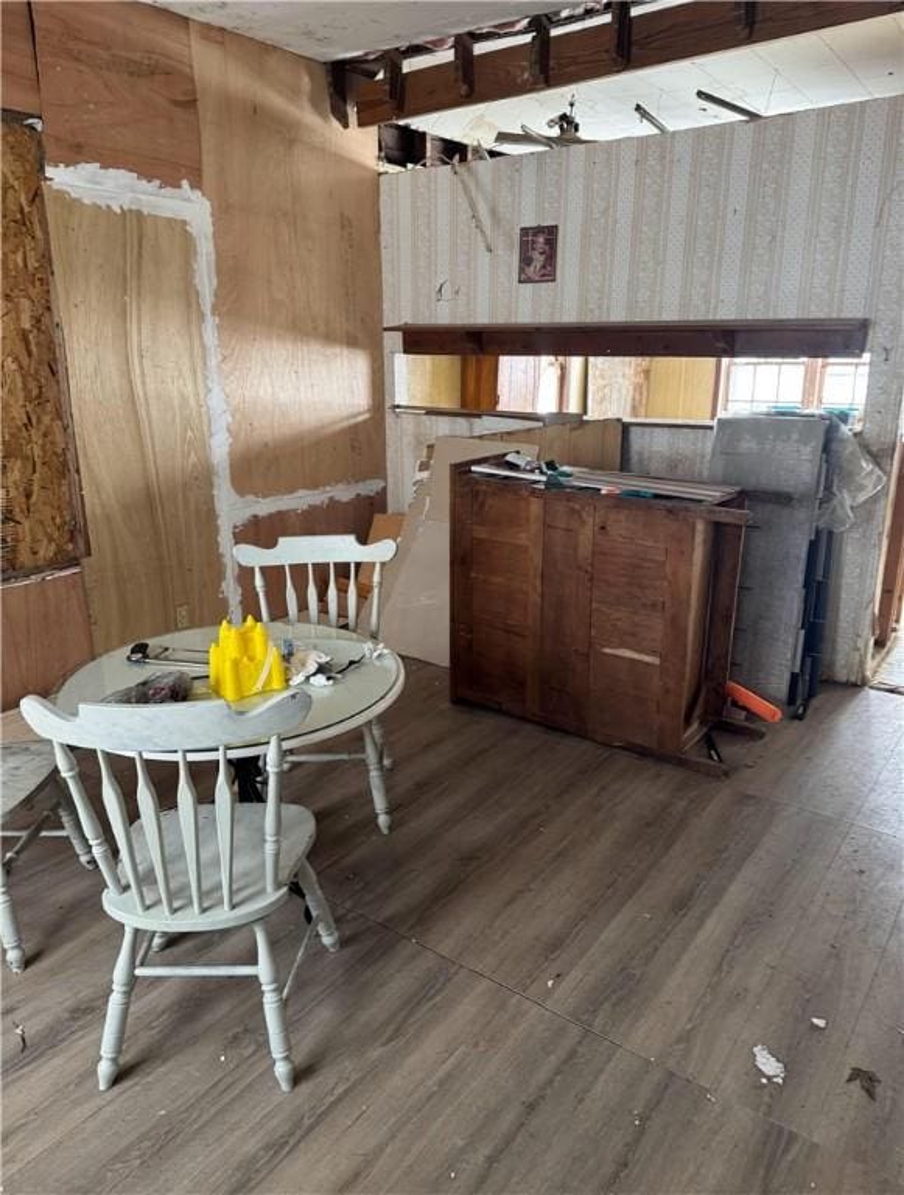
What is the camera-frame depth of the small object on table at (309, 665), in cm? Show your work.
Edges: (287, 665), (330, 665)
Physical size across the line of sight ≈ 11.5 cm
Apparent size = 330 - 287 = 43 px
Focal length ≈ 830 px
Distance from the camera = focal length · physical size / apparent size = 830 · 11.5 / 43 = 222.0 cm
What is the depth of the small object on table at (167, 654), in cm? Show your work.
Edges: (126, 653), (208, 659)
Physical size across the line of sight ≈ 23.4 cm
Apparent size = √((208 - 126)² + (659 - 653)²) = 82 px
Distance from the camera = focal length · physical size / apparent size = 830 · 23.4 / 82 = 236.9 cm
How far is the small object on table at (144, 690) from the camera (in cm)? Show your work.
Edges: (106, 697), (191, 691)
Physical size across the line of sight ≈ 21.1 cm
Apparent size = √((191 - 106)² + (697 - 691)²) = 85 px
Distance from the camera = focal length · physical size / apparent size = 830 · 21.1 / 85 = 206.0 cm
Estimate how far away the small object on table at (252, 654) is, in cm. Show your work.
Edges: (248, 616), (247, 700)
Physical size across the line of sight ≈ 20.9 cm
Apparent size = √((248 - 247)² + (700 - 616)²) = 84 px
Distance from the camera = focal length · physical size / apparent size = 830 · 20.9 / 84 = 206.5 cm
